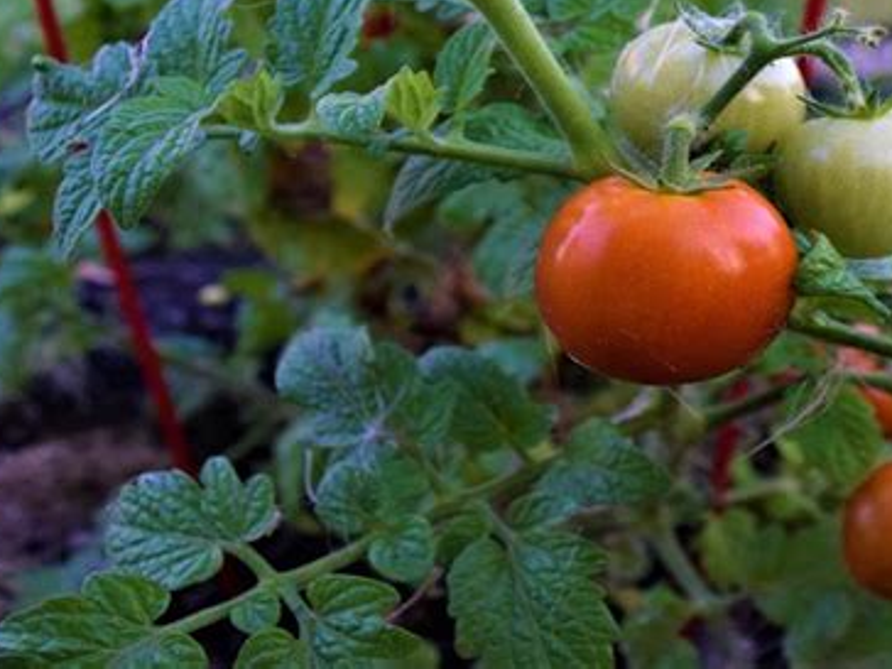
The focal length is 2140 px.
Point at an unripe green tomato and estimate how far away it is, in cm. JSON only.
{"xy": [694, 84], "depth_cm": 57.9}
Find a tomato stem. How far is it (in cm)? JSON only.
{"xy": [439, 150], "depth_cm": 60.5}
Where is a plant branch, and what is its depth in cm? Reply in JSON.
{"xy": [363, 542], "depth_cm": 65.8}
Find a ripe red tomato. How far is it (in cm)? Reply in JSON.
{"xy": [665, 280], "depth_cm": 54.8}
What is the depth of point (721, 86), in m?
0.571
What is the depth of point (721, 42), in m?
0.575
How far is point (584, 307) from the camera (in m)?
0.559
